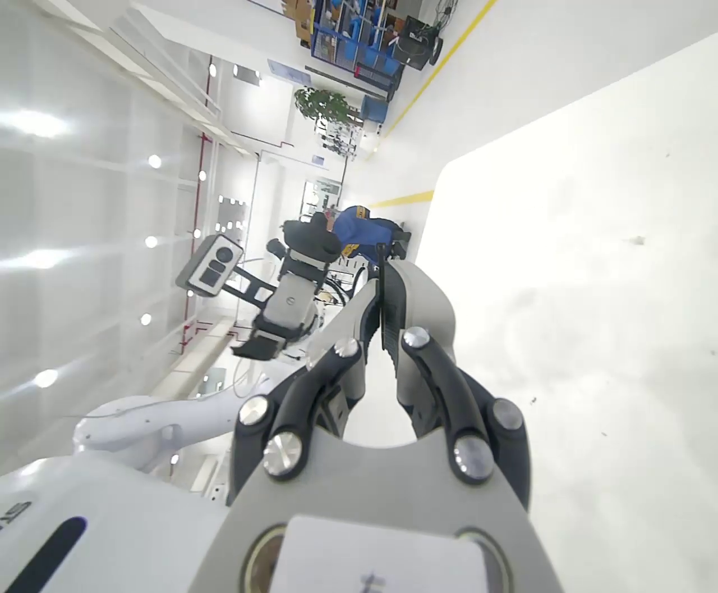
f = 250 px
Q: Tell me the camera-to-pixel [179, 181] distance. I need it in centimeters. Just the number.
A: 558.9
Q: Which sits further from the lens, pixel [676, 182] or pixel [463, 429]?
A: pixel [676, 182]
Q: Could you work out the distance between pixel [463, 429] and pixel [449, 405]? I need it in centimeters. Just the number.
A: 0.7
